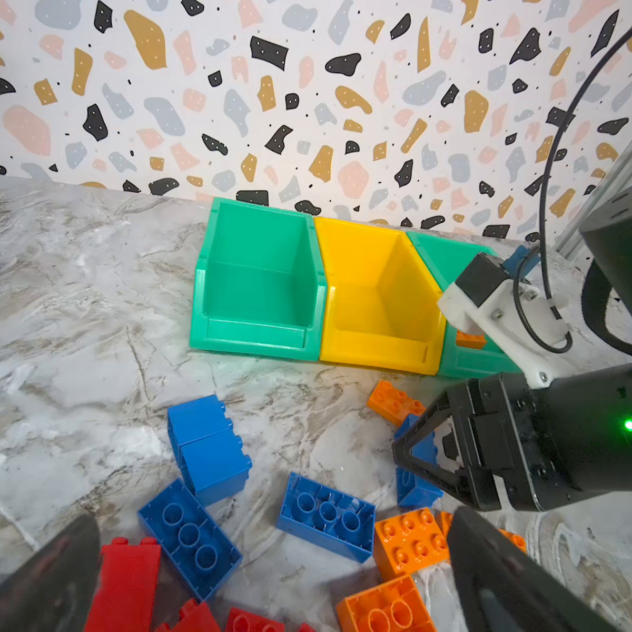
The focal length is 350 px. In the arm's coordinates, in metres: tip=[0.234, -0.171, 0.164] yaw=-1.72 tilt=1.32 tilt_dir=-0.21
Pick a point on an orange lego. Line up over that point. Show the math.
Orange lego: at (411, 545)
Going straight down, the gripper lands: below the image
Offset right in the image ≈ 0.126 m
Offset up in the image ≈ 0.050 m
Image right, in the arm's axes = (cos(yaw), sin(yaw)) = (cos(-1.72), sin(-1.72)) = (-0.149, -0.989)
Image up, in the arm's axes = (-sin(yaw), cos(yaw)) = (0.989, -0.149)
Move = offset right × image right + offset up × image up = 0.126 × (-0.149, -0.989) + 0.050 × (0.989, -0.149) = (0.031, -0.132) m
Goal = tip + move = (0.234, -0.171) + (0.031, -0.132) = (0.265, -0.303) m
Distance to move = √(0.031² + (-0.132)²) = 0.136 m
Lined up before the move (within 0.02 m)? 0.136 ≥ 0.02, so no
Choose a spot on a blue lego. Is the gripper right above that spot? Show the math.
Blue lego: at (323, 514)
Going straight down, the gripper lands: below the image
Offset right in the image ≈ 0.069 m
Offset up in the image ≈ 0.067 m
Image right, in the arm's axes = (cos(yaw), sin(yaw)) = (cos(-1.72), sin(-1.72)) = (-0.149, -0.989)
Image up, in the arm's axes = (-sin(yaw), cos(yaw)) = (0.989, -0.149)
Move = offset right × image right + offset up × image up = 0.069 × (-0.149, -0.989) + 0.067 × (0.989, -0.149) = (0.056, -0.078) m
Goal = tip + move = (0.234, -0.171) + (0.056, -0.078) = (0.290, -0.249) m
Distance to move = √(0.056² + (-0.078)²) = 0.096 m
Lined up (within 0.02 m)? 0.096 ≥ 0.02, so no
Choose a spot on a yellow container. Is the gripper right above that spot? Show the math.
Yellow container: at (386, 266)
Going straight down, the gripper lands: below the image
Offset right in the image ≈ 0.178 m
Offset up in the image ≈ 0.359 m
Image right, in the arm's axes = (cos(yaw), sin(yaw)) = (cos(-1.72), sin(-1.72)) = (-0.149, -0.989)
Image up, in the arm's axes = (-sin(yaw), cos(yaw)) = (0.989, -0.149)
Move = offset right × image right + offset up × image up = 0.178 × (-0.149, -0.989) + 0.359 × (0.989, -0.149) = (0.329, -0.230) m
Goal = tip + move = (0.234, -0.171) + (0.329, -0.230) = (0.563, -0.401) m
Distance to move = √(0.329² + (-0.230)²) = 0.401 m
Lined up (within 0.02 m)? 0.401 ≥ 0.02, so no
